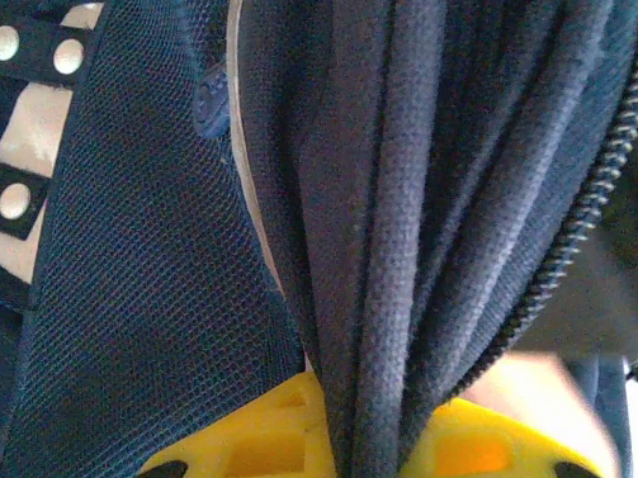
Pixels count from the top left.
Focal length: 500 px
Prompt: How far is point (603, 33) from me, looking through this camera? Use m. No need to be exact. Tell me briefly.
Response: Estimated at 0.06 meters.

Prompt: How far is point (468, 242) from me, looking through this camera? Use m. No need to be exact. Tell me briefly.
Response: Estimated at 0.06 meters.

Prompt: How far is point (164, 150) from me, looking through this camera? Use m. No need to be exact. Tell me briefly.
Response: Estimated at 0.16 meters.

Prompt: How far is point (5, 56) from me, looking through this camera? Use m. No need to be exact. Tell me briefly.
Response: Estimated at 0.22 meters.

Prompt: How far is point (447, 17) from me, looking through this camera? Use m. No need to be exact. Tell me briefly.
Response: Estimated at 0.07 meters.

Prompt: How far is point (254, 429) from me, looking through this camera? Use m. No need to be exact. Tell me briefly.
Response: Estimated at 0.07 meters.

